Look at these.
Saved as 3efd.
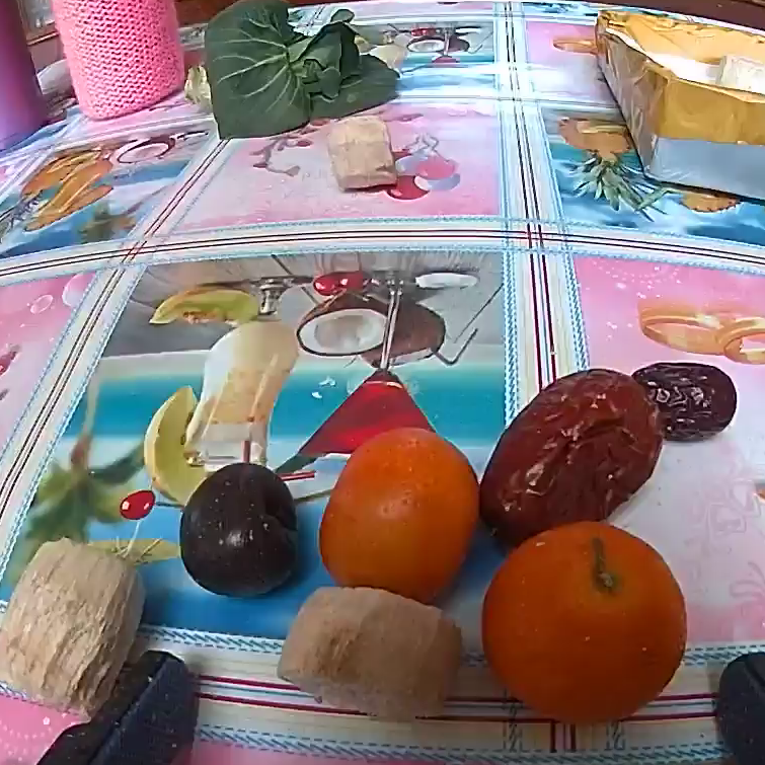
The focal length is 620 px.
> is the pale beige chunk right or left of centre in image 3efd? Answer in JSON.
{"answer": "left"}
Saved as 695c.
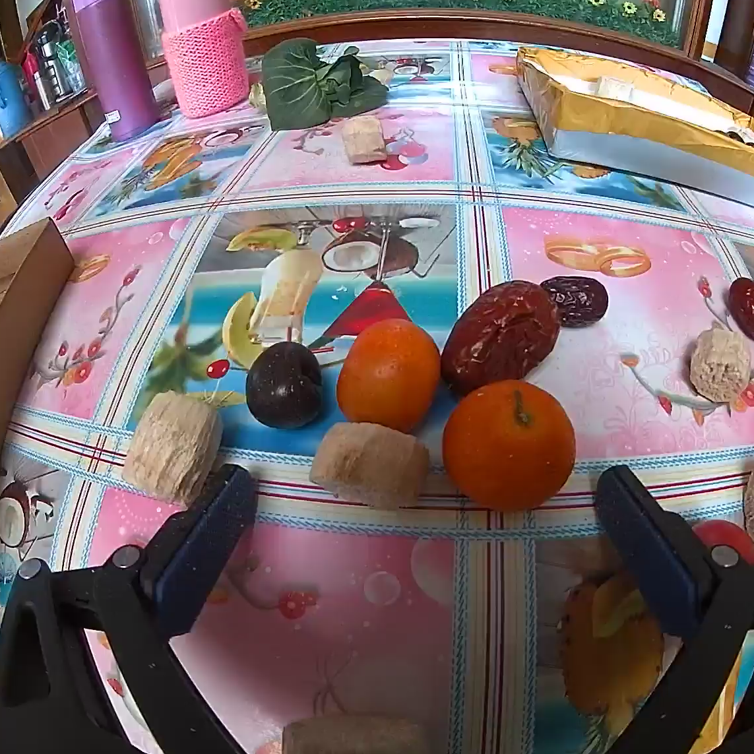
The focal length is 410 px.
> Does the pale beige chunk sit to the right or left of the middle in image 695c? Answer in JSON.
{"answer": "left"}
